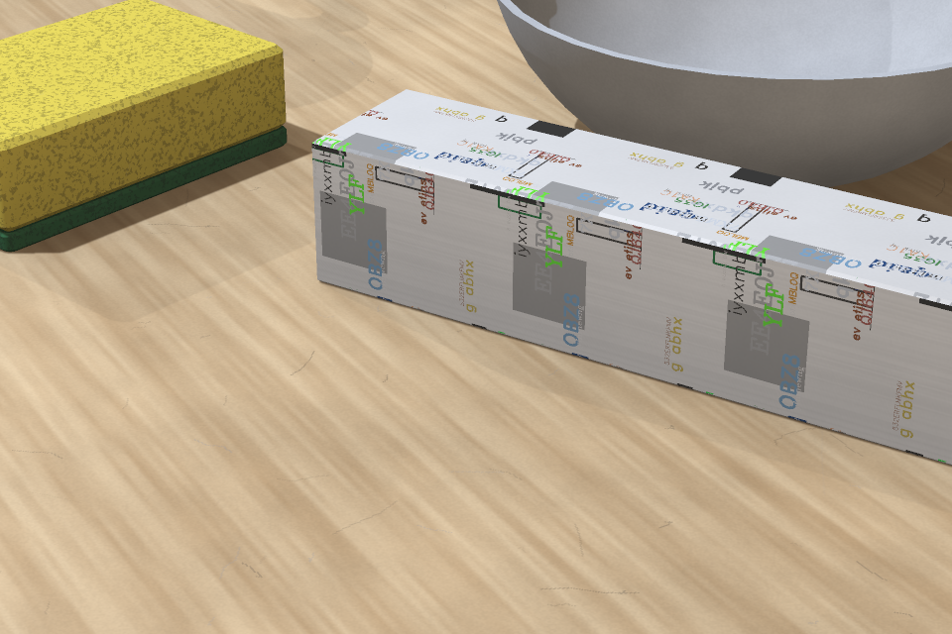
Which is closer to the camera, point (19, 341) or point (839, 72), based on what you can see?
point (19, 341)

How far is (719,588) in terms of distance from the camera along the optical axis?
45.3cm

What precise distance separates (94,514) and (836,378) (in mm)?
176

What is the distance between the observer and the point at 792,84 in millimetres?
570

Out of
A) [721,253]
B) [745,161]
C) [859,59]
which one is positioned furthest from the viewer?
[859,59]

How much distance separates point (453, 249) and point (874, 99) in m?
0.124

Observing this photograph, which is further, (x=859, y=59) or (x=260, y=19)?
(x=260, y=19)

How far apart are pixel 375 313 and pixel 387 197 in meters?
0.032

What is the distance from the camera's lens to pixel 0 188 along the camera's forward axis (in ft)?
1.935

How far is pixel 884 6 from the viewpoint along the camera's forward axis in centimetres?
70.5

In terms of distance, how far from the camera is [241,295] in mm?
576

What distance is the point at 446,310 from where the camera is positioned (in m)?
0.562

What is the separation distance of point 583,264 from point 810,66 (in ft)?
0.680

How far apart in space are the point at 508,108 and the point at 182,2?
159mm

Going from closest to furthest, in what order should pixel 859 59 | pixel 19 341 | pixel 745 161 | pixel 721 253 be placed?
1. pixel 721 253
2. pixel 19 341
3. pixel 745 161
4. pixel 859 59

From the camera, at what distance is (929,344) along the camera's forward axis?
0.487 m

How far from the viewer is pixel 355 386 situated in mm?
531

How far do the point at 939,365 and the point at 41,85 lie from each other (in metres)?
0.282

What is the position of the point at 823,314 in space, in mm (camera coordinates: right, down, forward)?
(82, -1, 499)

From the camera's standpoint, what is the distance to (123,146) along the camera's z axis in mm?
617

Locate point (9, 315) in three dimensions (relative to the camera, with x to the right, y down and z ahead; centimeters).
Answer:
(-12.4, 0.0, 56.6)

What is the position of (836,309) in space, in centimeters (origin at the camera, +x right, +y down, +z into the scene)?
(8.4, -0.2, 49.6)
